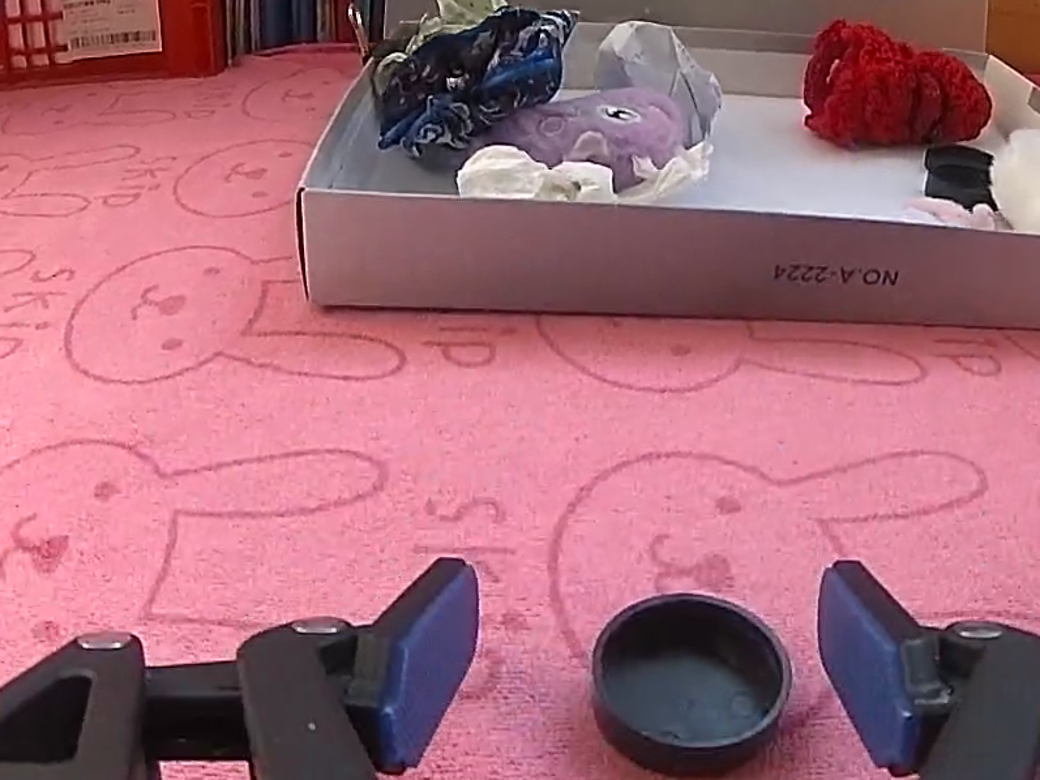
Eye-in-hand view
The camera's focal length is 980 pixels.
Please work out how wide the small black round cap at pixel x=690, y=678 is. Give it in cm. 3.3
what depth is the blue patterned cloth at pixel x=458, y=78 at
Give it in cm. 29.2
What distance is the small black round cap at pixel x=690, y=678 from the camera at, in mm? 164
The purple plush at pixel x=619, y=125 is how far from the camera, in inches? 12.3
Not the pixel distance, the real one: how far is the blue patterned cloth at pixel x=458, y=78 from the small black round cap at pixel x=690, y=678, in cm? 20.2
